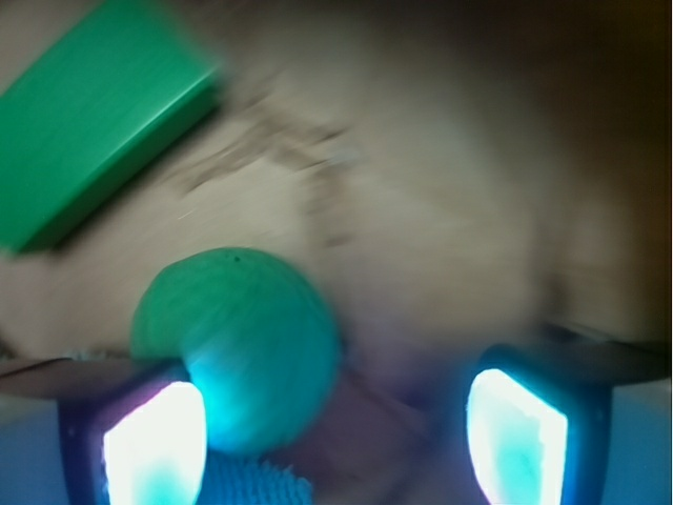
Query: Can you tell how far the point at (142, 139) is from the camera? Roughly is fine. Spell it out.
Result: Seven centimetres
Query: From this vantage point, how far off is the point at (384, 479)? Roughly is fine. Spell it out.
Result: Nine centimetres
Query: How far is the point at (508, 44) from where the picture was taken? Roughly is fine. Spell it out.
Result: Eight centimetres
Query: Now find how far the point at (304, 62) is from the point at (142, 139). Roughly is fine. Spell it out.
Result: Four centimetres
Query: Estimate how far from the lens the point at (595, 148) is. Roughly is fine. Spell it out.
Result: Eight centimetres
